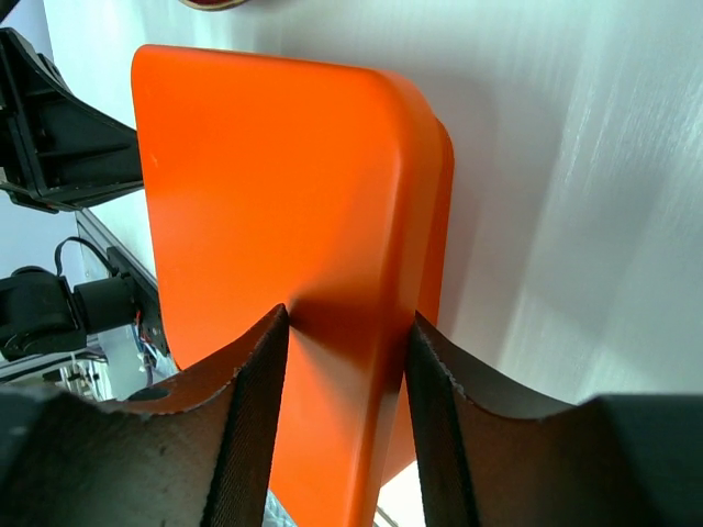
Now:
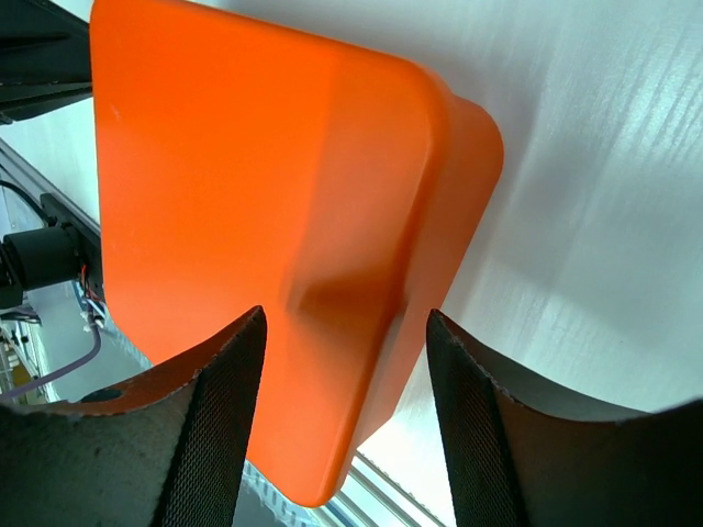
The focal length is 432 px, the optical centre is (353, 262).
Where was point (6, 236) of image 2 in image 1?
[75, 286]
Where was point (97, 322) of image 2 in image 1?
[150, 363]
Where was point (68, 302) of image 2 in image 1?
[128, 343]
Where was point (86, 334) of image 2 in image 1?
[141, 374]
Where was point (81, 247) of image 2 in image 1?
[137, 295]
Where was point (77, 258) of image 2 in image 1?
[133, 305]
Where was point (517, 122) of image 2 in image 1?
[476, 182]
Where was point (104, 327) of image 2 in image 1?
[156, 368]
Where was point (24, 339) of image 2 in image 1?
[96, 377]
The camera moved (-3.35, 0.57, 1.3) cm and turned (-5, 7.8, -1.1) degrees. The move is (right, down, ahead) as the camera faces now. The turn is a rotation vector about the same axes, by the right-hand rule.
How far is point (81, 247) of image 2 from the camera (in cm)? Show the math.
Match in image 1: (137, 295)
Lens distortion: small
Without the rotation = (137, 295) rotated by (5, -7.8, 1.1) degrees = (58, 253)
Disparity in x = 58 - 81 = -23 px
Pixels from centre = 58 - 353 = -295 px
Depth = (focal length * move right - pixels from centre * move ahead) / disparity = (432 * (-3.35) - (-295) * 1.3) / (-23) = (-1447.2 - (-383.5)) / (-23) = -1063.7 / (-23) = 46.2 cm
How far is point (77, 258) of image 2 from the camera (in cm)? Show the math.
Match in image 1: (133, 305)
Lens distortion: small
Without the rotation = (133, 305) rotated by (5, -7.8, 1.1) degrees = (54, 264)
Disparity in x = 54 - 77 = -23 px
Pixels from centre = 54 - 353 = -299 px
Depth = (focal length * move right - pixels from centre * move ahead) / disparity = (432 * (-3.35) - (-299) * 1.3) / (-23) = (-1447.2 - (-388.7)) / (-23) = -1058.5 / (-23) = 46.0 cm
